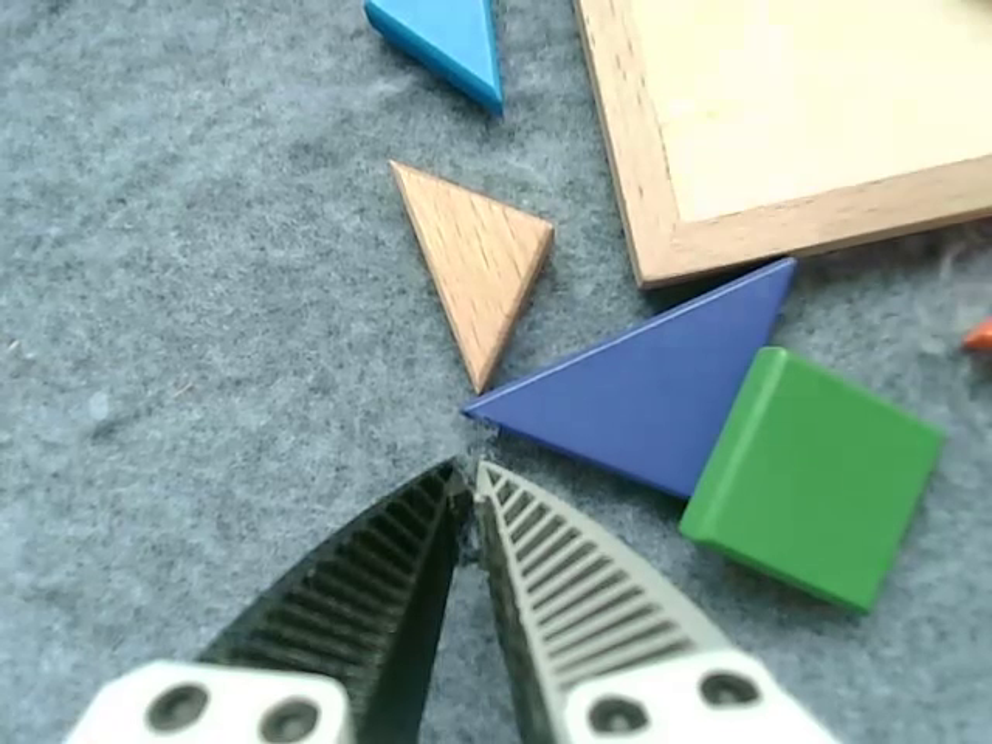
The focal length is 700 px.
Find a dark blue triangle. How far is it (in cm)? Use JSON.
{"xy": [659, 389], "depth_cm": 12.6}
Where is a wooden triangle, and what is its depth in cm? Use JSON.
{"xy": [482, 264], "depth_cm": 13.2}
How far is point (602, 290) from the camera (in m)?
0.137
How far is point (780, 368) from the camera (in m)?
0.118
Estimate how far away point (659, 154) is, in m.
0.129
